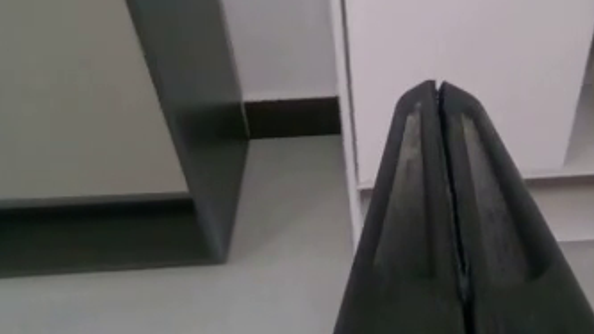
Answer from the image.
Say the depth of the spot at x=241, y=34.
52.1 cm
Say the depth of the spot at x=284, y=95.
56.3 cm
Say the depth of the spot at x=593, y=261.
43.4 cm
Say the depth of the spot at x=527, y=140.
37.4 cm
